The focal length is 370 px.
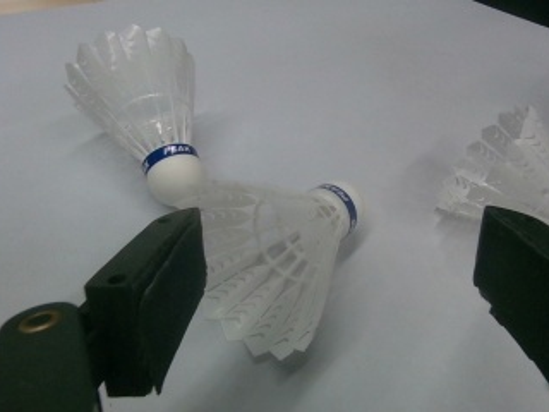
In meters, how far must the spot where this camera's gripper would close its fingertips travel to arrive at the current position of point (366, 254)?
0.06

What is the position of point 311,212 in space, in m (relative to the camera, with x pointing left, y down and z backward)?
(-0.015, 0.002, -0.145)

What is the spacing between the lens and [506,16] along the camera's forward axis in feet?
1.35

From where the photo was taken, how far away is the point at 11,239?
164 millimetres

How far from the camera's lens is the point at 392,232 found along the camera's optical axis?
0.18 meters

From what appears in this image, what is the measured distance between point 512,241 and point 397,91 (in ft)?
0.73

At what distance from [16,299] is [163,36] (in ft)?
0.42

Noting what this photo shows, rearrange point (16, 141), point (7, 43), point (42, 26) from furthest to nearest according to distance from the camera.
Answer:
1. point (42, 26)
2. point (7, 43)
3. point (16, 141)

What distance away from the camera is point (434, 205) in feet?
0.64

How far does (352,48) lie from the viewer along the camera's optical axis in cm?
32.0

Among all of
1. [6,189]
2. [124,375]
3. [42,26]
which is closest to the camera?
[124,375]

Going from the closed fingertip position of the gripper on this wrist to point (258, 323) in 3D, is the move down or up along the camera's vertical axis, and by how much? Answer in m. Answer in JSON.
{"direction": "down", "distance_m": 0.038}

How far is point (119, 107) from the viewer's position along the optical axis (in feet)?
0.57

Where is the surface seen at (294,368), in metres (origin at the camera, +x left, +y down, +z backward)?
(-0.007, 0.058, -0.133)

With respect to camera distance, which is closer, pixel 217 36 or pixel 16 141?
pixel 16 141

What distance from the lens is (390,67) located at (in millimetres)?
302

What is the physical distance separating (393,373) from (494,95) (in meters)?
0.25

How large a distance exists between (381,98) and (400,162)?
72 millimetres

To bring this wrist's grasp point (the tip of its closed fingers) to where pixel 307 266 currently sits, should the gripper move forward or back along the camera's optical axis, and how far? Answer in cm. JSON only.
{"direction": "forward", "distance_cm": 4.5}

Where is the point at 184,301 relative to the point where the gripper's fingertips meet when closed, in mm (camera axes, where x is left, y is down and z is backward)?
(38, 13, 28)

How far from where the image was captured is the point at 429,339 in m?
0.14

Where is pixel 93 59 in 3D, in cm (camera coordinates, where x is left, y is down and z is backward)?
(8.1, -6.6, -17.4)

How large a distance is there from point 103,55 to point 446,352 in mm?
193

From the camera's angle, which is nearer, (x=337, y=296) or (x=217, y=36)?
(x=337, y=296)

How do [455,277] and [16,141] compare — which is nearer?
[455,277]

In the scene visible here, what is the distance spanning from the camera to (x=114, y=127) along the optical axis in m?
0.18
